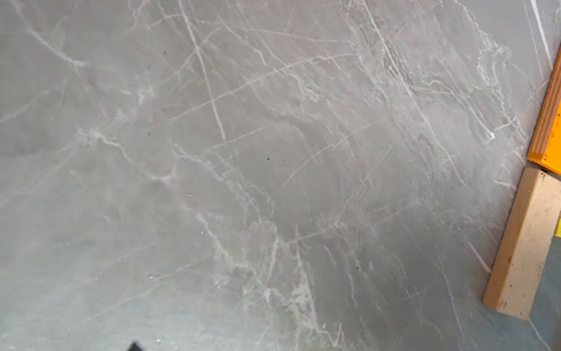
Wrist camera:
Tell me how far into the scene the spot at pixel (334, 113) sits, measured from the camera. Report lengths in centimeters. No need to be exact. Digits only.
24
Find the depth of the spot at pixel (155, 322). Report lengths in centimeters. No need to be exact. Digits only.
23
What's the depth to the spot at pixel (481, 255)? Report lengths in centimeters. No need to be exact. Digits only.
28
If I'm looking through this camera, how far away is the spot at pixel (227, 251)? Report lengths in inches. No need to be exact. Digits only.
9
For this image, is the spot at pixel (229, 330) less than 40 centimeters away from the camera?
yep
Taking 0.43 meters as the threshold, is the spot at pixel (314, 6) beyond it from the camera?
nope
